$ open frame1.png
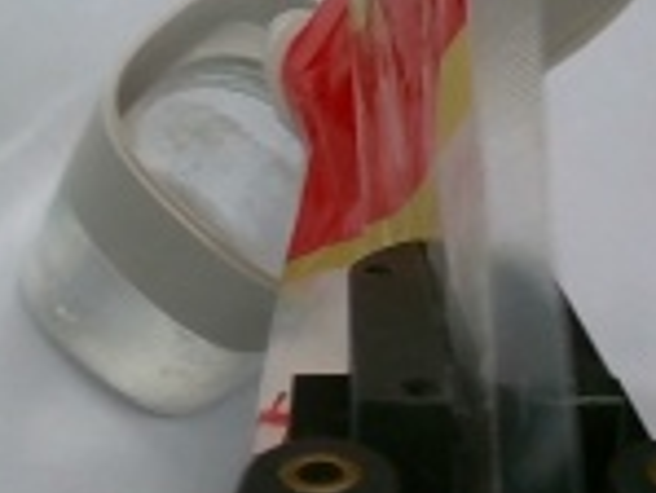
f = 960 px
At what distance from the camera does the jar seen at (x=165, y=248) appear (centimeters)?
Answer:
20.7 cm
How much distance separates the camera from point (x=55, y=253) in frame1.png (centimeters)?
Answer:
25.2 cm
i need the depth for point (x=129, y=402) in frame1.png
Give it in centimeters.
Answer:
28.3 cm
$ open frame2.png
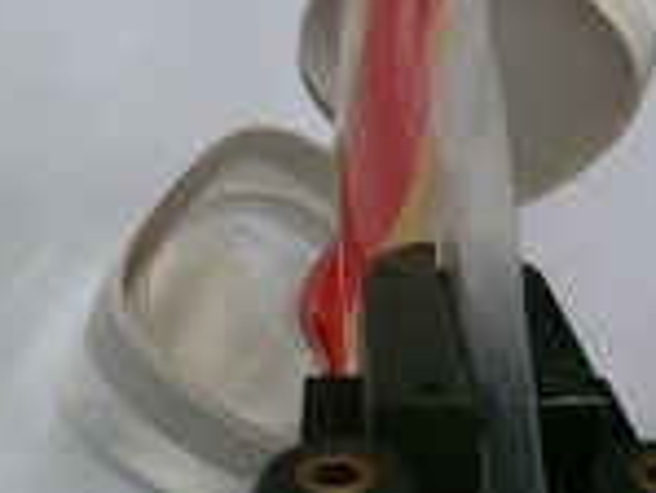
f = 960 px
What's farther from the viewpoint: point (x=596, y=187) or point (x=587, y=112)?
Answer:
point (x=596, y=187)
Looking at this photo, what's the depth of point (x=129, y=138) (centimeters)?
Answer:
34.0 cm
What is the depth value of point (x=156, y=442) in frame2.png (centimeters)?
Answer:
28.9 cm
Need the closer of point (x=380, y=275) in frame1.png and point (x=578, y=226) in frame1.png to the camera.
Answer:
point (x=380, y=275) in frame1.png
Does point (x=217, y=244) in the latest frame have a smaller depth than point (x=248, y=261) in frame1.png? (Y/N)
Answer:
N
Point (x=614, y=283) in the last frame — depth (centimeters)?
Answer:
39.3 cm
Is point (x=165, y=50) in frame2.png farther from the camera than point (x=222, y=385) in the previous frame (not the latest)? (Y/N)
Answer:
Y
